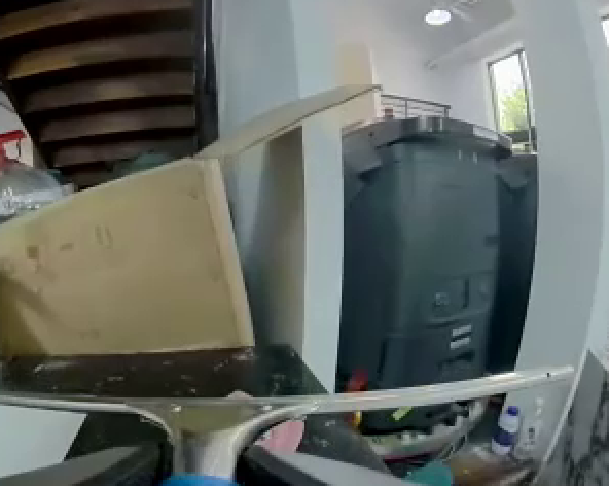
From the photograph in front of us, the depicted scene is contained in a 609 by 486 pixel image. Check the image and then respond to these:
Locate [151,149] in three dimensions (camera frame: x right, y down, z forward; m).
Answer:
(-1.081, -0.732, 2.096)

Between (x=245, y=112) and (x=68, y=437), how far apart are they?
128.1 cm

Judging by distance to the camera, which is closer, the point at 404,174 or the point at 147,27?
the point at 404,174

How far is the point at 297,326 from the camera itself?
75.7cm

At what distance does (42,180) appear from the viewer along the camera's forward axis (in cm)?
50.9

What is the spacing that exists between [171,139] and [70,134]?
72.7 centimetres

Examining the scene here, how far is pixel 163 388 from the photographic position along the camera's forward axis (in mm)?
331

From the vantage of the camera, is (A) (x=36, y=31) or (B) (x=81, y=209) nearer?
(B) (x=81, y=209)

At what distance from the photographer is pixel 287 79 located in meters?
0.755

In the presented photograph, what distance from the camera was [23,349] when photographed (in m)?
0.351

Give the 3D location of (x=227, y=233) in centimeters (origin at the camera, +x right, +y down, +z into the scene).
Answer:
(-10.4, -1.4, 42.2)

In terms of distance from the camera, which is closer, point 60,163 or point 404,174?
point 404,174

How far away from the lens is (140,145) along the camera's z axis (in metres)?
2.063

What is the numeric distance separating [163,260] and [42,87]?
6.692ft

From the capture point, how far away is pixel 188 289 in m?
0.417

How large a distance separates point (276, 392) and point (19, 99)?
224.9cm

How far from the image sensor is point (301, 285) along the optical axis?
2.404 feet

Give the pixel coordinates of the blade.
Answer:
(416, 396)
